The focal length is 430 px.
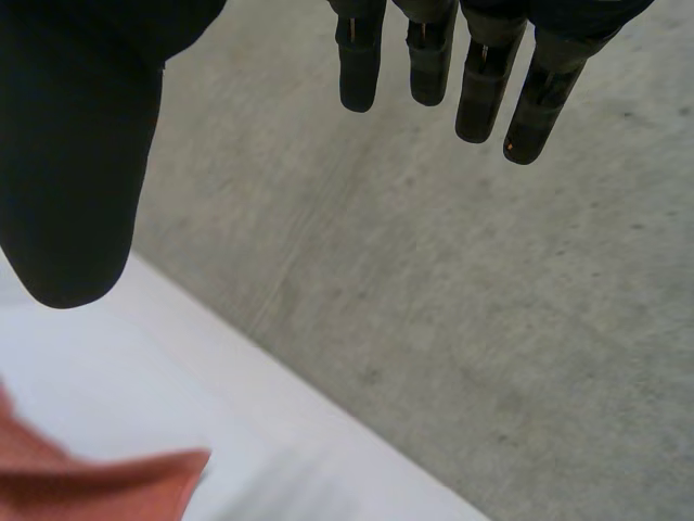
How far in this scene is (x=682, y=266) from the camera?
53.4 cm

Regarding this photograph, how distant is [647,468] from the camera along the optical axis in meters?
0.547

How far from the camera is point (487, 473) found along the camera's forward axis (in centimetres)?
60.7

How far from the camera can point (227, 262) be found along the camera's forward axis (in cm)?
73.2

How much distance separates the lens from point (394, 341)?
25.43 inches

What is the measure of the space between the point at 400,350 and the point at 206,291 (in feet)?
1.146

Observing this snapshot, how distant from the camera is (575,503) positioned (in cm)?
57.2

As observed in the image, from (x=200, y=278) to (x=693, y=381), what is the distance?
73.4cm

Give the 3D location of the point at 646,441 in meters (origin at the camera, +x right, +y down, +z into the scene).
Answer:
(0.393, 0.238, 0.547)

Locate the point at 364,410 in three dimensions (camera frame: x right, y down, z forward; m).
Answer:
(0.034, 0.238, 0.659)

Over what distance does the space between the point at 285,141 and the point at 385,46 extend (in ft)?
0.697

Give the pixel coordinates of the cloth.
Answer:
(110, 483)

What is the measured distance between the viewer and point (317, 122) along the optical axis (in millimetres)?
682

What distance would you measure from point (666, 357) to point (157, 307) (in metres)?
0.714

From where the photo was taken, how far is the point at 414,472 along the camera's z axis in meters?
0.611
